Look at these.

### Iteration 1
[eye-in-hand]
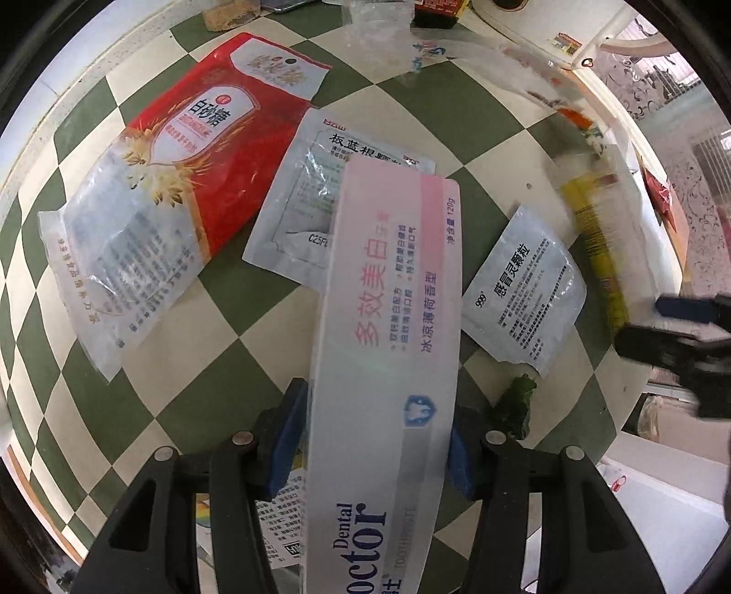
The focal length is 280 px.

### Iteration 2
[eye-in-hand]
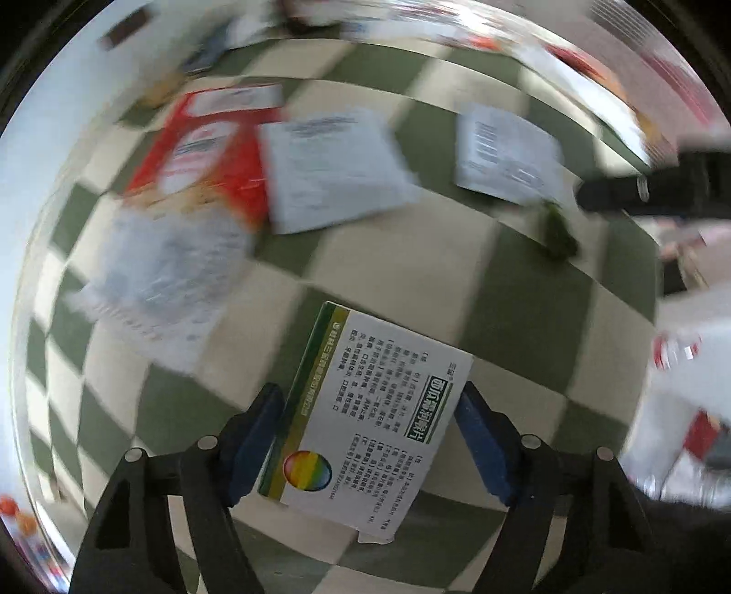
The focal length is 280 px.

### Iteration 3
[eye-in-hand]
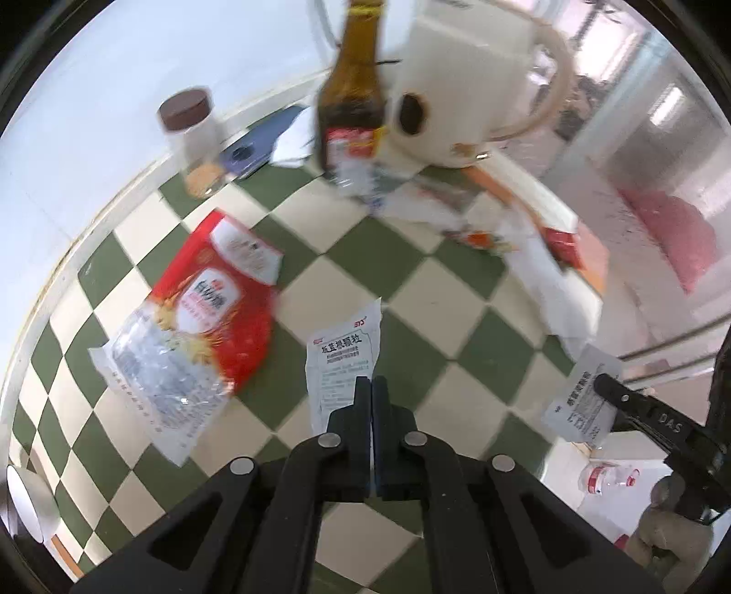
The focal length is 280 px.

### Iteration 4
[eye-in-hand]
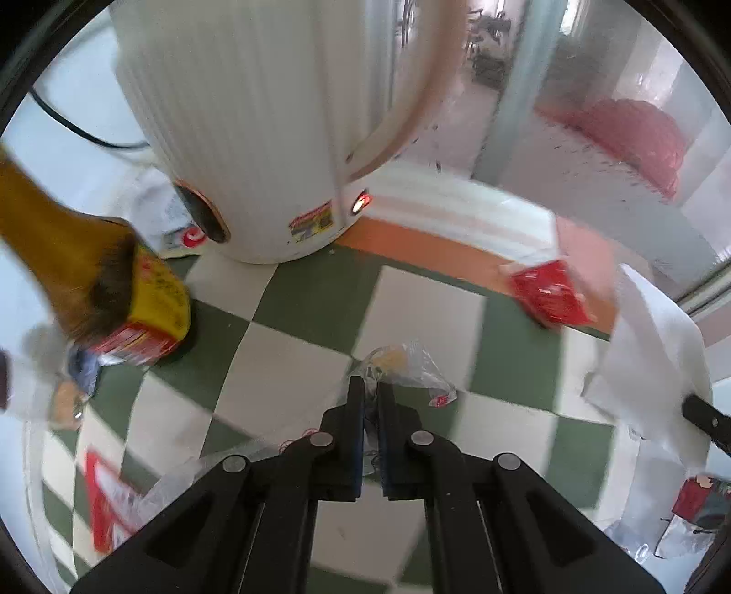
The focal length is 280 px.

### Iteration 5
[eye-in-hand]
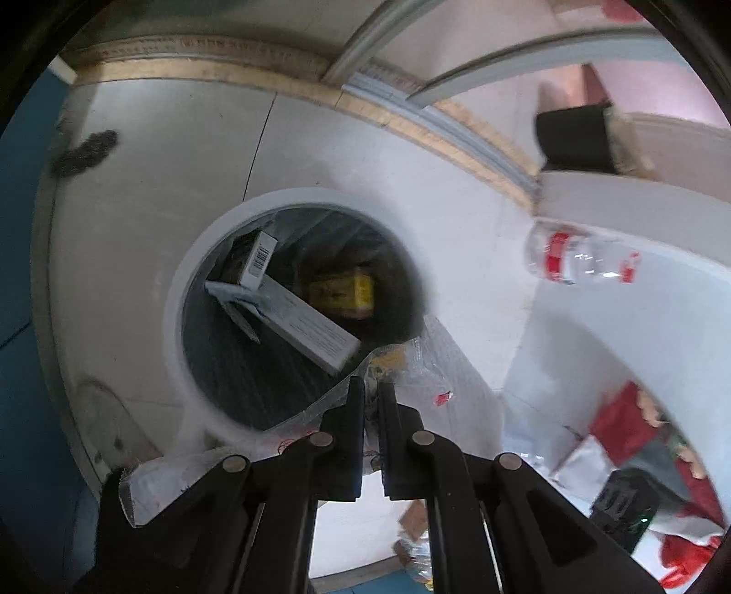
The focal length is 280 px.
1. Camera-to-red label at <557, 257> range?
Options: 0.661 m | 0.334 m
0.661 m
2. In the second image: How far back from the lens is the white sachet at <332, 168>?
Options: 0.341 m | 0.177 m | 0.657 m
0.177 m
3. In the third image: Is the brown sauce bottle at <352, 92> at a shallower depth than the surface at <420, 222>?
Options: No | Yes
Yes
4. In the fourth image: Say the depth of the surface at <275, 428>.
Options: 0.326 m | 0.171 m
0.171 m
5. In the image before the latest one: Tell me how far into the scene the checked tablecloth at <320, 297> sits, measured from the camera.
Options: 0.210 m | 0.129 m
0.210 m
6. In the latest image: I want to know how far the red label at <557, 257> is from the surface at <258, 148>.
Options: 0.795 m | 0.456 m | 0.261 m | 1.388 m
0.795 m
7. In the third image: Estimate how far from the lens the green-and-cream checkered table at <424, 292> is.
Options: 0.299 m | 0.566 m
0.299 m
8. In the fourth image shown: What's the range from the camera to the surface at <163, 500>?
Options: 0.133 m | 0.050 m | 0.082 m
0.133 m
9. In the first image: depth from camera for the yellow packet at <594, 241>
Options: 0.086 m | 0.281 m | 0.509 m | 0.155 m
0.155 m
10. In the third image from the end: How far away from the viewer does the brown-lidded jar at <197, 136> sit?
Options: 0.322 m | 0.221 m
0.221 m
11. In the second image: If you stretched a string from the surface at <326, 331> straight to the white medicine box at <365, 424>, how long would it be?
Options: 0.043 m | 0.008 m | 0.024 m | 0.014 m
0.043 m
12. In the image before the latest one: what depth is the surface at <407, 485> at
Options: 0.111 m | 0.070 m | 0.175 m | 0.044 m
0.070 m
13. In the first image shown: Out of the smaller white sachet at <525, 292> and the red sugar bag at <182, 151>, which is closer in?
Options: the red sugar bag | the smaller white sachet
the red sugar bag
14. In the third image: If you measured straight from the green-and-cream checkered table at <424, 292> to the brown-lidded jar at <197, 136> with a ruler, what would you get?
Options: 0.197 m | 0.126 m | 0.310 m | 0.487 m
0.310 m
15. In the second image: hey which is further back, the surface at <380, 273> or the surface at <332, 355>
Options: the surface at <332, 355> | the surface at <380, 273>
the surface at <380, 273>
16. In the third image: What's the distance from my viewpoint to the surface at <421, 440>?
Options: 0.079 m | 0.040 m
0.079 m
